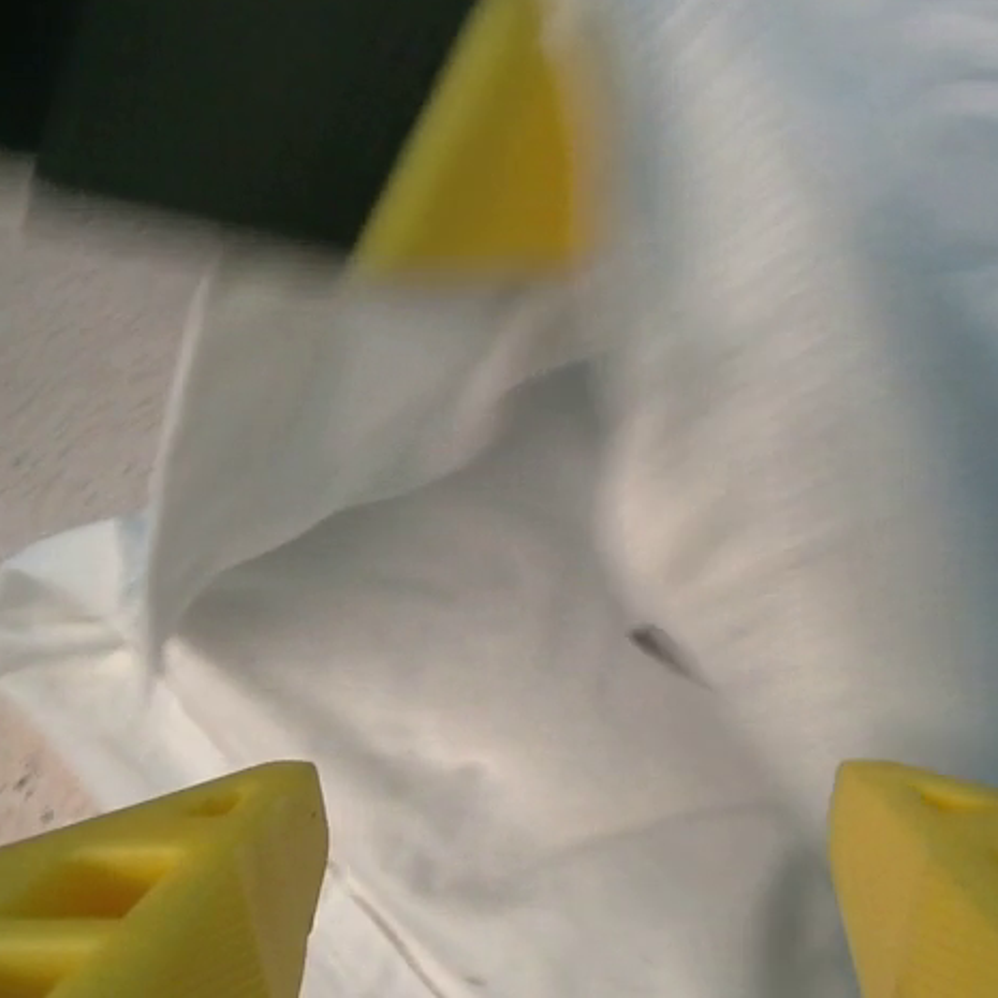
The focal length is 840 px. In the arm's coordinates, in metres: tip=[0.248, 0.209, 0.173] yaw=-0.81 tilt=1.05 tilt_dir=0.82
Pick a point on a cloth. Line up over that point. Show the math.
Cloth: at (872, 419)
Spot straight below the gripper: (635, 947)
Error right in the image ≈ 0.095 m
Error up in the image ≈ 0.169 m
Image right, in the arm's axes = (cos(yaw), sin(yaw)) = (cos(-0.81), sin(-0.81)) = (0.689, -0.724)
Image up, in the arm's axes = (-sin(yaw), cos(yaw)) = (0.724, 0.689)
Move = error right * image right + error up * image up = 0.095 * (0.689, -0.724) + 0.169 * (0.724, 0.689) = (0.188, 0.048) m
New position = tip + move = (0.248, 0.209) + (0.188, 0.048) = (0.436, 0.257) m
Length of the move = sqrt(0.188^2 + 0.048^2) = 0.194 m
Lined up before moving (within 0.02 m)? 0.194 >= 0.02, so no
